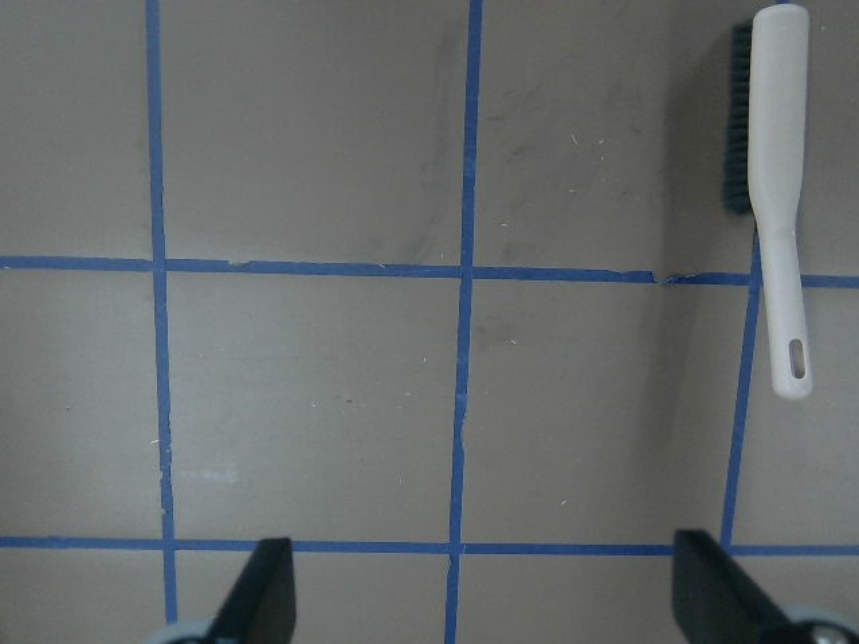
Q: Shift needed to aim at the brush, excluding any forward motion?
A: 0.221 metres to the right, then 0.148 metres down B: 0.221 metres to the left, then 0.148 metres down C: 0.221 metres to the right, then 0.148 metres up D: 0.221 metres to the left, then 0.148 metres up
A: C
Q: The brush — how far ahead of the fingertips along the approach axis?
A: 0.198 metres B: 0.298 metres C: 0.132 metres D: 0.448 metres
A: B
